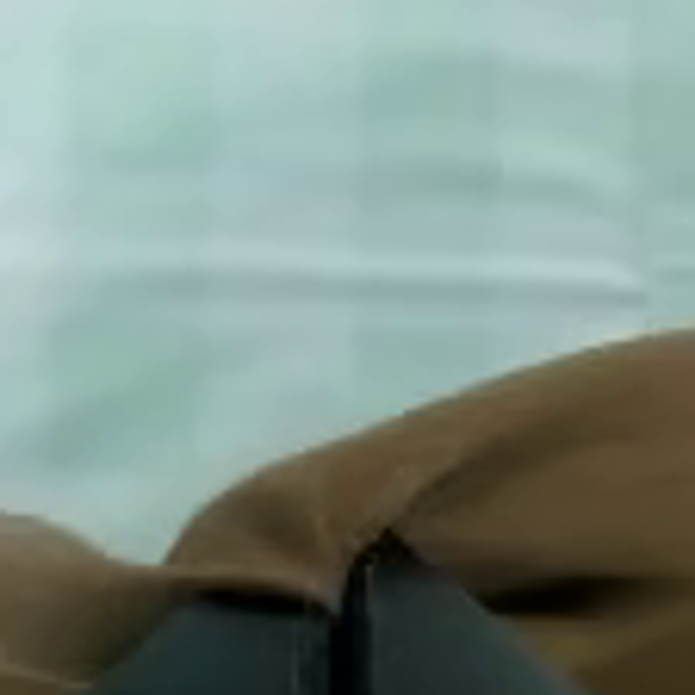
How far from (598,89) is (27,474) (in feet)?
0.61

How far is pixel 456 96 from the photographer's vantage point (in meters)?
0.40

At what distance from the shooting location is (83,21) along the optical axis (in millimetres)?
385

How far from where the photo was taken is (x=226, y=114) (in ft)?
1.28

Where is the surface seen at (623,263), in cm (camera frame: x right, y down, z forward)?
(7.5, -2.3, 40.6)

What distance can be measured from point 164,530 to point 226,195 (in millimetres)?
87

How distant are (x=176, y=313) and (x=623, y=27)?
0.15m

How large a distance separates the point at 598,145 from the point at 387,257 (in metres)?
0.07

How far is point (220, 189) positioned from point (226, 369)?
0.05 meters

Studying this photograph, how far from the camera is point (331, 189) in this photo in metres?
0.39

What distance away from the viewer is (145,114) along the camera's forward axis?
384 mm

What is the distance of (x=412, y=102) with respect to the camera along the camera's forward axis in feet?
1.31

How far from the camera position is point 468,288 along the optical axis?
396 millimetres

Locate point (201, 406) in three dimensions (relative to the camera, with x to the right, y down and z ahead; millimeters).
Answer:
(-37, 15, 375)

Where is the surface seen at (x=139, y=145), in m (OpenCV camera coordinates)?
(-0.053, -0.052, 0.382)

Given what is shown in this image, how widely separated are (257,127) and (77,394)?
8.4 cm

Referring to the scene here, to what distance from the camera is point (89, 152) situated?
0.38 metres

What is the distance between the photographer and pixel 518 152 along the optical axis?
0.41m
